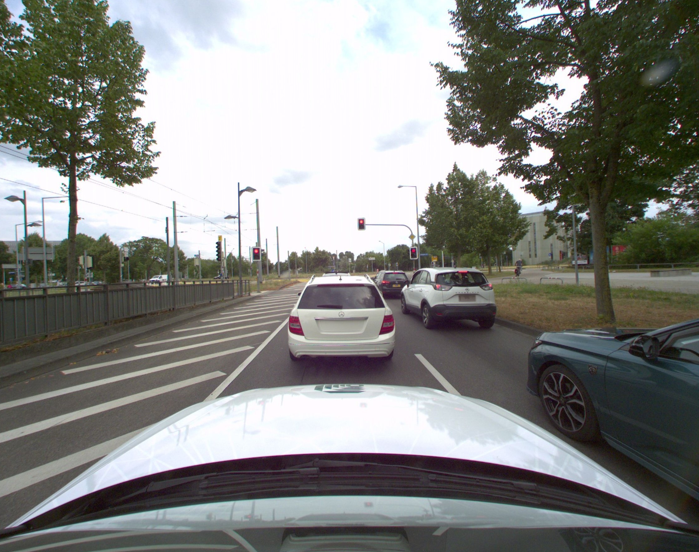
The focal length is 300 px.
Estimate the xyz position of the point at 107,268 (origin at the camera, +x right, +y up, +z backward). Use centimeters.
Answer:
(-5528, 170, -6584)

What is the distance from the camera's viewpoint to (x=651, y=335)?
91.7 inches

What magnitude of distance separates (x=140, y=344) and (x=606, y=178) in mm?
10632

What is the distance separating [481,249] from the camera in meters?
37.5

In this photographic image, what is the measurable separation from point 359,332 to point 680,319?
3.11 meters

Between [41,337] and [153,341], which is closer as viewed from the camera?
[41,337]

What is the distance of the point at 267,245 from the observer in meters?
66.6

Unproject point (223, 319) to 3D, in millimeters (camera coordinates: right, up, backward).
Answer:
(-4127, -1388, -9629)

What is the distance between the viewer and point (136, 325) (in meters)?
7.44

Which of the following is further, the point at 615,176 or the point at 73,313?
the point at 615,176

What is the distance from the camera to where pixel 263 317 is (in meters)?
9.81

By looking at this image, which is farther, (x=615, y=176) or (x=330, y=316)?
(x=615, y=176)

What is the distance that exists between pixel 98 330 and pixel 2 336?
1.79 m

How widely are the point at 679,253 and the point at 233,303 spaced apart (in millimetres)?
49972

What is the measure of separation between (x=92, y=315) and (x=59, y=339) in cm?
98

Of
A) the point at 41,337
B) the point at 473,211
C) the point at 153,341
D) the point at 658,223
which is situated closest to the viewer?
the point at 41,337

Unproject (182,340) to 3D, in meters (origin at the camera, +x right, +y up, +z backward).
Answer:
(-3.79, -1.45, -6.68)

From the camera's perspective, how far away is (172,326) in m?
8.12

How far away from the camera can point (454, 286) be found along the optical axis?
24.6ft

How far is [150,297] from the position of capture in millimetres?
8312

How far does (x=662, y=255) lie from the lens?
3956 cm

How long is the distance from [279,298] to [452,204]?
2314 cm

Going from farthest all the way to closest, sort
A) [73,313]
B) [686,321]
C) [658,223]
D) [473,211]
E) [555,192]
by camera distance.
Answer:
[658,223] > [473,211] > [555,192] > [73,313] > [686,321]
